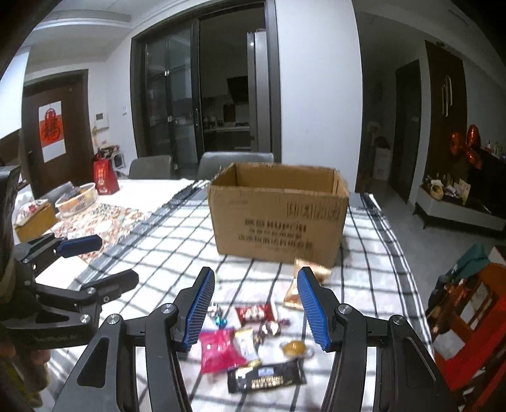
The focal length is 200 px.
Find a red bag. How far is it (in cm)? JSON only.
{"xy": [106, 177], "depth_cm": 73.5}
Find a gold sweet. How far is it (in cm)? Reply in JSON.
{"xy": [294, 348], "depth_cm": 20.0}
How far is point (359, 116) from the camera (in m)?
1.08
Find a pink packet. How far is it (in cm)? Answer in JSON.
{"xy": [220, 350], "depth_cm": 18.9}
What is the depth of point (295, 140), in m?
1.32
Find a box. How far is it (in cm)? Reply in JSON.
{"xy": [278, 219], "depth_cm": 30.7}
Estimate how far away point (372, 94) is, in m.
2.49
